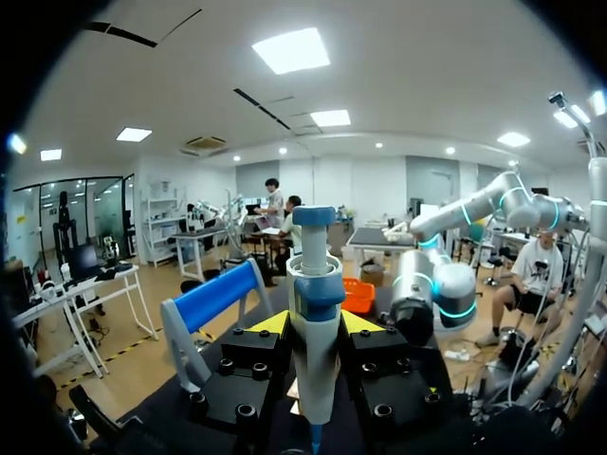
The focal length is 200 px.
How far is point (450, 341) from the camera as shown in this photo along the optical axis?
1341 millimetres

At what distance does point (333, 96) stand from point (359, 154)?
3093 millimetres

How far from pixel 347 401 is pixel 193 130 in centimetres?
402.9

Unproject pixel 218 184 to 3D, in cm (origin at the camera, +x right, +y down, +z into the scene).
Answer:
(-296.4, -165.6, 565.5)

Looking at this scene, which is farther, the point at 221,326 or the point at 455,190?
the point at 455,190

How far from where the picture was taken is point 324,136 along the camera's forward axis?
377.7 cm

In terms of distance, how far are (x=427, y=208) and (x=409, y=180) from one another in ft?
3.10

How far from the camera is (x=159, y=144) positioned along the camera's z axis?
114.39 inches

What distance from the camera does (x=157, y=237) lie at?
3.47m

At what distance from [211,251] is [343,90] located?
450.4 centimetres

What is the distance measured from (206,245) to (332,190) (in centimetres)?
361.0

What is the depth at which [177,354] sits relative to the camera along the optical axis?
0.942 ft

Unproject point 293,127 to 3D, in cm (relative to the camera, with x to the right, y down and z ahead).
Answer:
(-38.2, -210.2, 343.7)

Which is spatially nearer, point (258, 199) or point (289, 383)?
point (289, 383)

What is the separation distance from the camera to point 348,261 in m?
3.94

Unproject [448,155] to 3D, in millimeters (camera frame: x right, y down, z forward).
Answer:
(3616, -2190, 4212)

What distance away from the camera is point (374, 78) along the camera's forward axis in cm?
170.7

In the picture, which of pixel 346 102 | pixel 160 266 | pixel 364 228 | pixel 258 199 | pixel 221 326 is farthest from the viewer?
pixel 258 199

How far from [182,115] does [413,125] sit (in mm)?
3882

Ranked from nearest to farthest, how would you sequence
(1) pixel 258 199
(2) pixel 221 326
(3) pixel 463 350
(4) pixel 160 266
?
(3) pixel 463 350 < (2) pixel 221 326 < (4) pixel 160 266 < (1) pixel 258 199

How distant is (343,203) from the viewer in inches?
213.20

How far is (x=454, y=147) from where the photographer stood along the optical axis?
3450mm

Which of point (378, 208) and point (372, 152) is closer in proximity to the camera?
point (372, 152)
